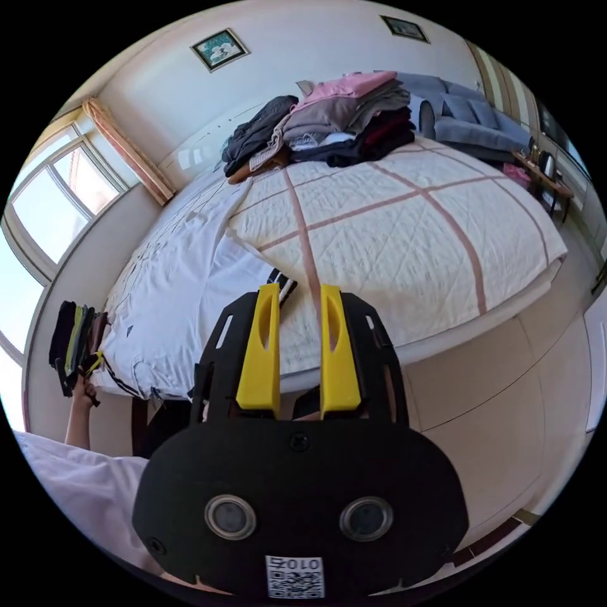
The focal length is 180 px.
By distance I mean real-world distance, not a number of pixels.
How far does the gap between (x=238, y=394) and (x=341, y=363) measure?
44 mm

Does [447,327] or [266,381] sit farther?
[447,327]

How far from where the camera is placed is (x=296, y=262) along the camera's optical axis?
0.206 meters

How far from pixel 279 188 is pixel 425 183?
30.2 centimetres

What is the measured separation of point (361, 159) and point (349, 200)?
16.3 centimetres

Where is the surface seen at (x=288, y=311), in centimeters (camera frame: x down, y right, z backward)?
(0.0, -1.7, -19.1)

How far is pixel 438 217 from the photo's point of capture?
153mm

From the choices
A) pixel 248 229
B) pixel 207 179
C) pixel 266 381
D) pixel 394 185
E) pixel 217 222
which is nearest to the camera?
pixel 266 381

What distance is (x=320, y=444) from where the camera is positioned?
4.4 cm

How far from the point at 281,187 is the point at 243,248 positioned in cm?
21.6

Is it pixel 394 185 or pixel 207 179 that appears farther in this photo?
pixel 207 179

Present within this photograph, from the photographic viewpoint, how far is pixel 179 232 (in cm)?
50.9

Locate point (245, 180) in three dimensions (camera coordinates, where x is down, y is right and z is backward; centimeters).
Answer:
(-46.9, -20.9, -51.9)

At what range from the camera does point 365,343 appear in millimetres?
80

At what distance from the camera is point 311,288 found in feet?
0.614

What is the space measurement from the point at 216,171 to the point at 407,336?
168.8cm

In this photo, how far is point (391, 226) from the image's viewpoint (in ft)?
0.574

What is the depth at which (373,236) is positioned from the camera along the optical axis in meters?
0.179

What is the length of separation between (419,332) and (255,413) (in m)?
0.167

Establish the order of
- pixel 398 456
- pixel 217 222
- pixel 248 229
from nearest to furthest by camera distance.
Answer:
pixel 398 456 → pixel 248 229 → pixel 217 222

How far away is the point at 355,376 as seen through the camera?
68 millimetres

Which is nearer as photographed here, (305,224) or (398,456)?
(398,456)

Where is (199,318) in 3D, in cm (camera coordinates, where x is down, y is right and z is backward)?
(1.1, -15.1, -23.2)
